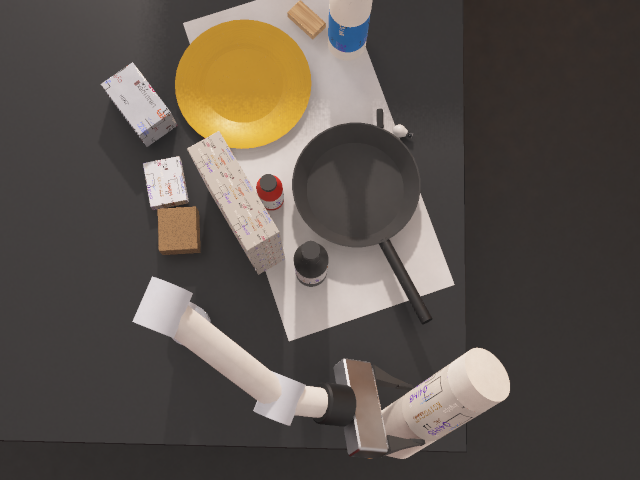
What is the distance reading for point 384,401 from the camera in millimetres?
1488

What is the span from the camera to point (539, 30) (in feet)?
7.988

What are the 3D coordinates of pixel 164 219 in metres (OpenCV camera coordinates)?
(-0.287, -0.038, 1.501)

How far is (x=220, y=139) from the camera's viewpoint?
4.268 feet

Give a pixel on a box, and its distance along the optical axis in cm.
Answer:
(238, 202), 128.2 cm

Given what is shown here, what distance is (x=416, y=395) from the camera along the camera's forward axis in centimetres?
128.2

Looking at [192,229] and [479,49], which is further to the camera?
[479,49]

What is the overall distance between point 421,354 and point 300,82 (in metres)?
0.571

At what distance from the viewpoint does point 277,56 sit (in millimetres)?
1601

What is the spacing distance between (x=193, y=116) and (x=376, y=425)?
0.702 metres

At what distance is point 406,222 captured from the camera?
150.3cm

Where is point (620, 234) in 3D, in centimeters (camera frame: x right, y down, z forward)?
(85.7, -1.6, 232.2)

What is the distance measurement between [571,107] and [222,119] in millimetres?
1243

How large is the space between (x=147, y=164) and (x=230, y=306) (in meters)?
0.311

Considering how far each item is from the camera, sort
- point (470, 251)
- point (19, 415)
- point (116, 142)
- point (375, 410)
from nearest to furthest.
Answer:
point (375, 410) → point (19, 415) → point (116, 142) → point (470, 251)

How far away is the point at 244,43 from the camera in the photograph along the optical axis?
1.606 meters

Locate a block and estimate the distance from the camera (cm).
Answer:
[306,19], 160.1 cm

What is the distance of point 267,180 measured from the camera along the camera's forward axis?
4.708 ft

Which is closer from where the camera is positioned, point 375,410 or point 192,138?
point 375,410
